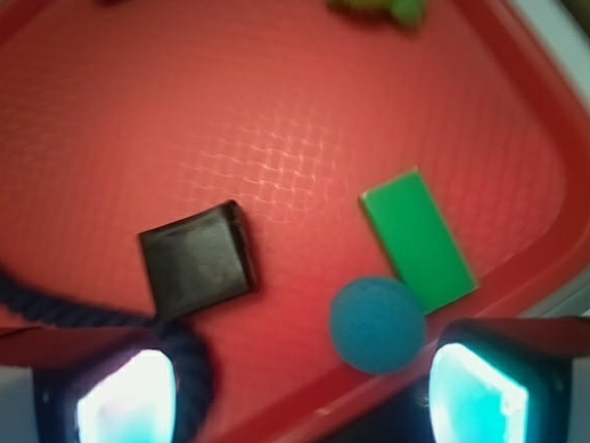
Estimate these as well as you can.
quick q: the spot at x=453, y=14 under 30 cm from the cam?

Yep

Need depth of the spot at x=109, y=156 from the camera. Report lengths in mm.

179 mm

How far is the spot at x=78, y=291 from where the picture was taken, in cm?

17.3 cm

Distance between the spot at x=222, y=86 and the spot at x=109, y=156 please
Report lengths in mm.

72 mm

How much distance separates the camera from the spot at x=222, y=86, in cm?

17.9 cm

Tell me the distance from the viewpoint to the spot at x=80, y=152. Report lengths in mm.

180 mm

